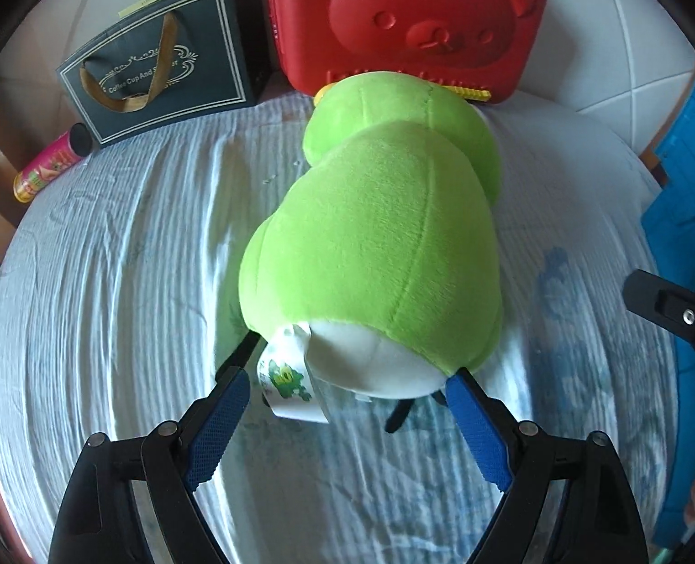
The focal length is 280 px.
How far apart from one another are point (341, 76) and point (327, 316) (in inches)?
10.68

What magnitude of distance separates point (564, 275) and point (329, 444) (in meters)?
0.236

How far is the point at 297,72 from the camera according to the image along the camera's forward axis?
0.228 m

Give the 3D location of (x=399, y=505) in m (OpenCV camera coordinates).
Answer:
(0.033, 0.139, 0.132)

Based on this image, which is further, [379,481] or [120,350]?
[120,350]

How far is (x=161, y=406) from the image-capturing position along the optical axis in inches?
6.00

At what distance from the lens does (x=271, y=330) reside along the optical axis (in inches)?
3.81

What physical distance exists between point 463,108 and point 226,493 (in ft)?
0.909

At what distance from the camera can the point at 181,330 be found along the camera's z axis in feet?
0.576

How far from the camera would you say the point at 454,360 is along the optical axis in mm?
94

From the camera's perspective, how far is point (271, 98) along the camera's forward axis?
0.958 feet

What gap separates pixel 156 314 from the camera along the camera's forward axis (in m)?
0.180

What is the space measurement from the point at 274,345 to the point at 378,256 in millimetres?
48

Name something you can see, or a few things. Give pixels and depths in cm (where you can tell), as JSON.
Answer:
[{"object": "red bear-face case", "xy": [408, 31]}, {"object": "green plush toy", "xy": [381, 236], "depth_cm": 8.6}]

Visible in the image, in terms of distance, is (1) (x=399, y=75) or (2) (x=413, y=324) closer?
(2) (x=413, y=324)

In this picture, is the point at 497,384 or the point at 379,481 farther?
the point at 497,384

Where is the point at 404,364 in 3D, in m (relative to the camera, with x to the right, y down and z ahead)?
(0.019, 0.028, 0.092)

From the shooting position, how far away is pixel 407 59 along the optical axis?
214 millimetres
